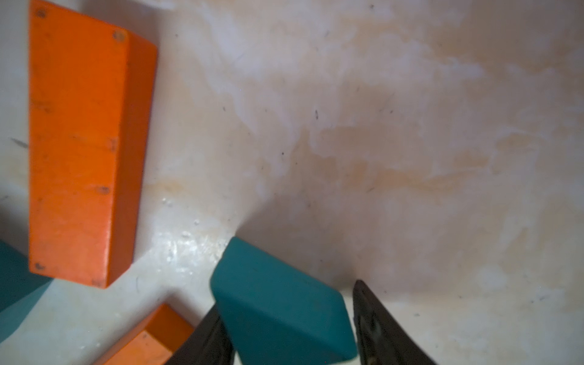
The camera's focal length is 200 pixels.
Q1. Tell me whether the point at 55,94 is closer to the camera than the point at 530,123. (Y/N)
A1. Y.

Q2. Report the depth value at the point at 67,327. Use m. Tell me briefly.
A2. 0.100 m from the camera.

Q3. How far from the camera would you say the point at 233,279 is in m? Tell me briefly.
A3. About 0.070 m from the camera.

Q4. Judging from the image, how far is the point at 233,279 from the point at 530,123 in m? Tell me briefly.
A4. roughly 0.135 m

